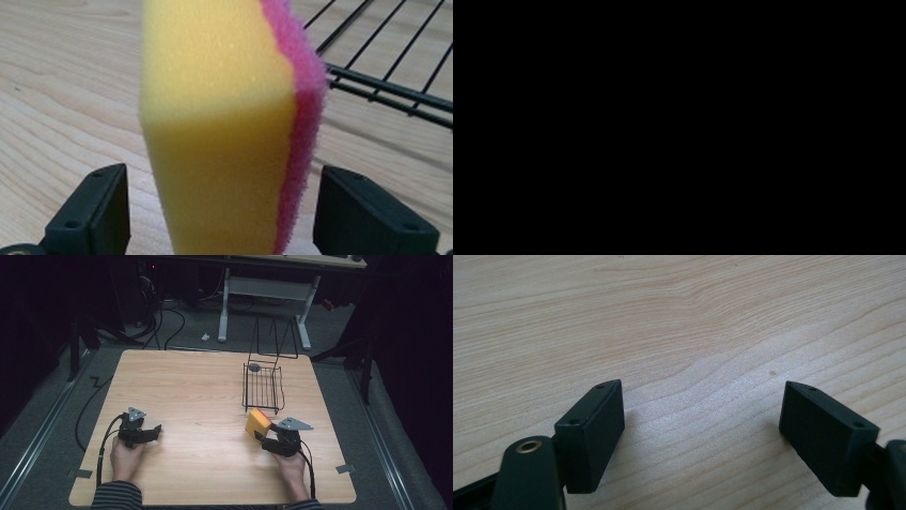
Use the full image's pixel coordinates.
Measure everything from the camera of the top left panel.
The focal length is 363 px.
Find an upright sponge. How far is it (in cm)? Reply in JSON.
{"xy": [227, 137], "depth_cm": 5.9}
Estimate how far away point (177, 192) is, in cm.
6.9
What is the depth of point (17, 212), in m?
0.183
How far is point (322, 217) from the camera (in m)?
0.102
